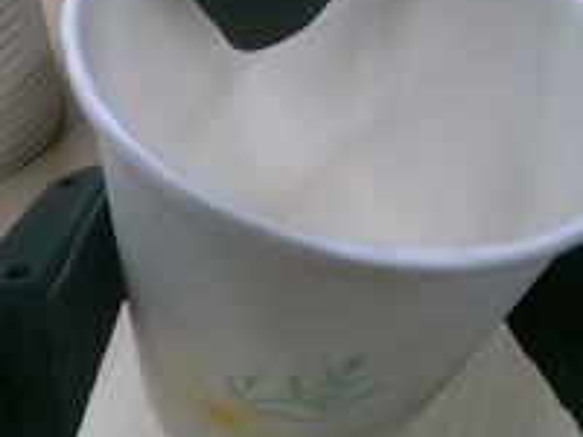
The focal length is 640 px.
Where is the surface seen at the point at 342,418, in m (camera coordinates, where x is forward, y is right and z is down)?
(0.093, 0.007, 0.028)

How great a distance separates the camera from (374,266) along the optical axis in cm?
5.1

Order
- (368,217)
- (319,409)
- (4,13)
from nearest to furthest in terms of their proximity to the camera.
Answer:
(319,409)
(368,217)
(4,13)

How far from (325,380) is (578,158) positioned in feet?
0.125

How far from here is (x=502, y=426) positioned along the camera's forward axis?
0.181 m

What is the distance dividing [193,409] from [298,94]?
0.048m

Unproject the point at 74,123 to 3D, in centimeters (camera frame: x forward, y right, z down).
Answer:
(22.3, -7.9, -3.4)

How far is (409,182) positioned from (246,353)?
45 millimetres

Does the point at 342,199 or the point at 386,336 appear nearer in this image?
the point at 386,336

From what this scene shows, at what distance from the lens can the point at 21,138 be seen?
0.659ft

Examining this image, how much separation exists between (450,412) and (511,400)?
0.060ft

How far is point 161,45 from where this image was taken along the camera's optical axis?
84 mm

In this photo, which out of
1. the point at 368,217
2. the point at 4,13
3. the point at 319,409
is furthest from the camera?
the point at 4,13

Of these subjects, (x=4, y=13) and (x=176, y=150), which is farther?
(x=4, y=13)

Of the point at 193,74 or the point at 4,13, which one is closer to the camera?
the point at 193,74

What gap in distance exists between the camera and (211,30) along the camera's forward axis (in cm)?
8.9

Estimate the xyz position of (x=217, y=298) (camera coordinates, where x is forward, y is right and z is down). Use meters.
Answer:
(0.061, -0.007, 0.008)

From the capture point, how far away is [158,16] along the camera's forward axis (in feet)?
0.267

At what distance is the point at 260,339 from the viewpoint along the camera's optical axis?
64 mm

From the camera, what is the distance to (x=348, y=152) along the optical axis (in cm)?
10.4

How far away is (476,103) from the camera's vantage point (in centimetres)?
8.9

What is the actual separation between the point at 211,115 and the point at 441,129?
0.034m

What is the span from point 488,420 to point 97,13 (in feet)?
0.511
